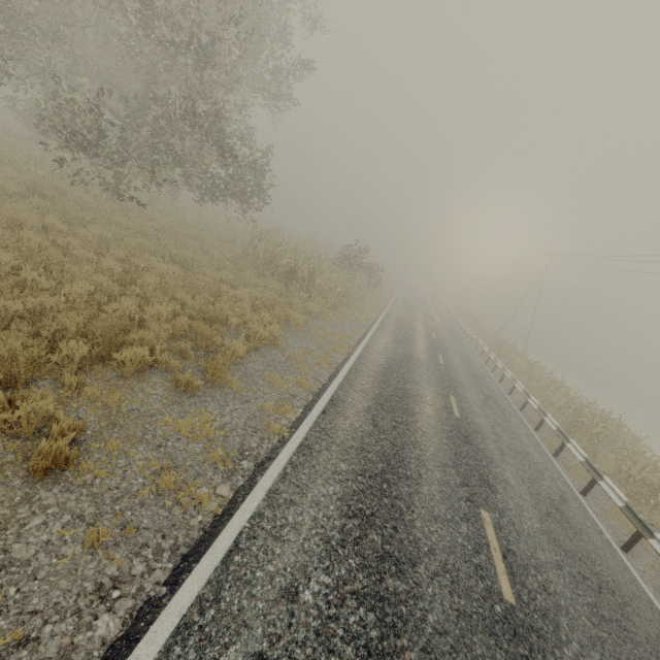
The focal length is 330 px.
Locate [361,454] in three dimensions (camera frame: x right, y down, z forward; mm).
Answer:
(582, 2299, 6105)

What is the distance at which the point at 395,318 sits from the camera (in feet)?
72.2

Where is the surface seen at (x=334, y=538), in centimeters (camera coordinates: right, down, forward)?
(6, 264, 418)

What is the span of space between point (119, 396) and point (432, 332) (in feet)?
68.2

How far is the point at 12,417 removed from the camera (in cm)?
361

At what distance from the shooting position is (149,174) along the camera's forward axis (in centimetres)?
1188

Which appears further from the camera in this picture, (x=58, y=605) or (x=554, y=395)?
(x=554, y=395)

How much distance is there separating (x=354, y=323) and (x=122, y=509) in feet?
43.9

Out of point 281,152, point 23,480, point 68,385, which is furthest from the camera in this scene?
point 281,152

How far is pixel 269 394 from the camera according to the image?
22.9 feet

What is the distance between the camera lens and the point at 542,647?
4035 millimetres

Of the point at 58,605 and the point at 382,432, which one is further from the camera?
the point at 382,432

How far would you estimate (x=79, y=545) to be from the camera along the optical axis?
3.12 meters

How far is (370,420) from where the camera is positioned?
24.5 ft

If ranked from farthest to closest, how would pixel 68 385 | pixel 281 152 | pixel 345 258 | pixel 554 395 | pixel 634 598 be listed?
pixel 281 152, pixel 345 258, pixel 554 395, pixel 634 598, pixel 68 385

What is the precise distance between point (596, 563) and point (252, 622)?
6939 millimetres

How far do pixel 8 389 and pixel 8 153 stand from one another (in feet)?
50.1

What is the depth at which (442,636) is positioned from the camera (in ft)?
11.8

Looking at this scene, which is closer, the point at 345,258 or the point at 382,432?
the point at 382,432
